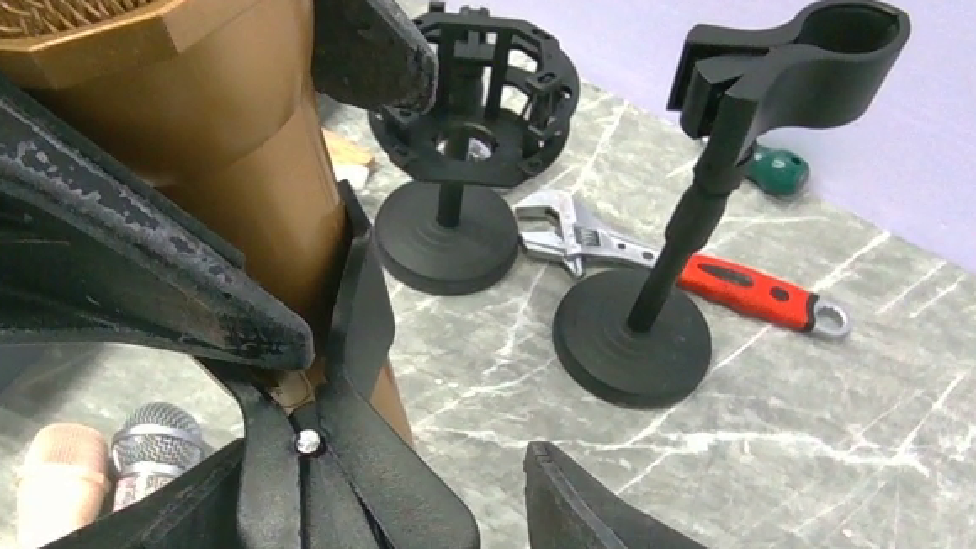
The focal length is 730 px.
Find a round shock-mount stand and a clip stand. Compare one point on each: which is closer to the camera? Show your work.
Round shock-mount stand: pixel (487, 140), depth: about 38.9 cm
Clip stand: pixel (795, 73), depth: about 31.3 cm
Depths: 31.3 < 38.9
Closer to the camera: clip stand
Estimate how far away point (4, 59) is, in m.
0.07
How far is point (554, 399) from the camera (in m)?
0.49
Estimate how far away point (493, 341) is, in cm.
51.2
